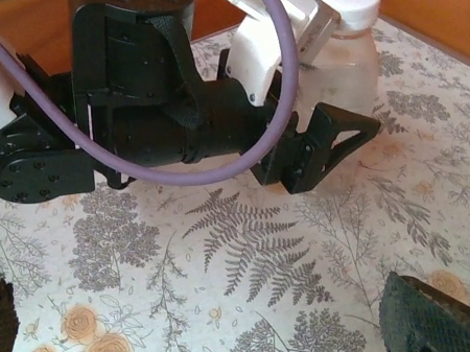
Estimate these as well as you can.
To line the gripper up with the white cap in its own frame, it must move 4.7 centimeters up.
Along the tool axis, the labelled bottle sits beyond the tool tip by 22.8 centimeters.
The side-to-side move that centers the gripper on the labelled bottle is 10.9 centimeters to the right.
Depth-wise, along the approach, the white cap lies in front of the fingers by 22.3 centimeters.
